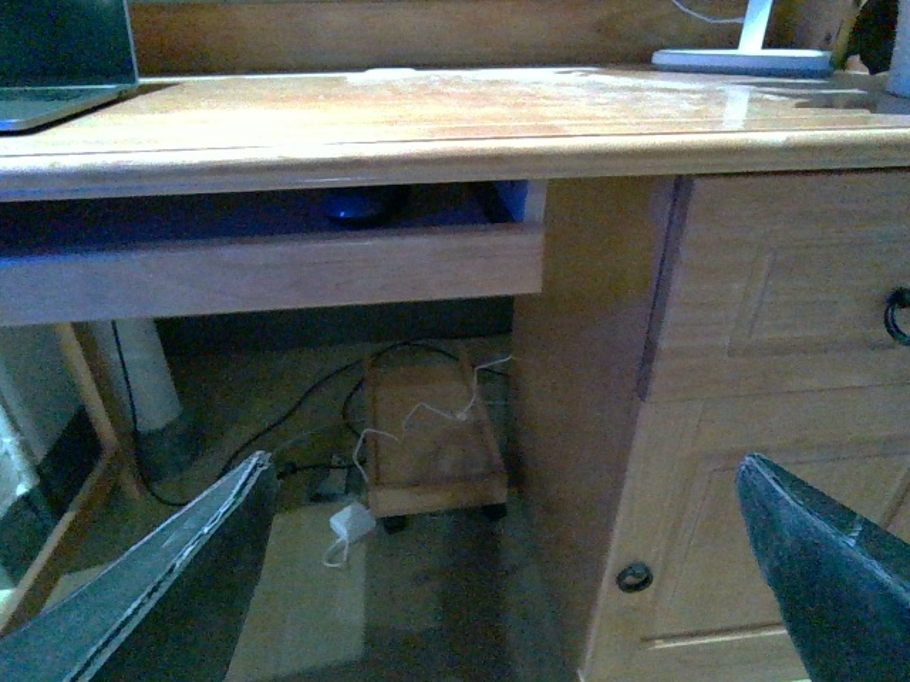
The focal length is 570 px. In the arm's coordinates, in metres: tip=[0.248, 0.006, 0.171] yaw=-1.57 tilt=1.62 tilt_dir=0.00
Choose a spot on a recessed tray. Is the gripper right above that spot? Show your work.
Recessed tray: at (270, 272)
Where the gripper would land: (499, 474)
Gap right in the image ≈ -0.130 m
Gap up in the image ≈ 0.269 m
Image right, in the arm's axes = (cos(yaw), sin(yaw)) = (cos(-1.57), sin(-1.57)) = (0.001, -1.000)
Image up, in the arm's axes = (-sin(yaw), cos(yaw)) = (1.000, 0.001)
Move = gap right · image right + gap up · image up = -0.130 · (0.001, -1.000) + 0.269 · (1.000, 0.001) = (0.269, 0.130) m
New position = tip + move = (0.248, 0.006) + (0.269, 0.130) = (0.517, 0.136) m
Distance to move = √(0.269² + 0.130²) = 0.299 m
Lined up (within 0.02 m)? 0.299 ≥ 0.02, so no
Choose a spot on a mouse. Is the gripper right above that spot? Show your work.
Mouse: at (357, 208)
Where the gripper would land: (499, 474)
Gap right in the image ≈ -0.074 m
Gap up in the image ≈ 0.290 m
Image right, in the arm's axes = (cos(yaw), sin(yaw)) = (cos(-1.57), sin(-1.57)) = (0.001, -1.000)
Image up, in the arm's axes = (-sin(yaw), cos(yaw)) = (1.000, 0.001)
Move = gap right · image right + gap up · image up = -0.074 · (0.001, -1.000) + 0.290 · (1.000, 0.001) = (0.290, 0.074) m
New position = tip + move = (0.248, 0.006) + (0.290, 0.074) = (0.538, 0.080) m
Distance to move = √(0.290² + 0.074²) = 0.299 m
Lined up (within 0.02 m)? 0.299 ≥ 0.02, so no
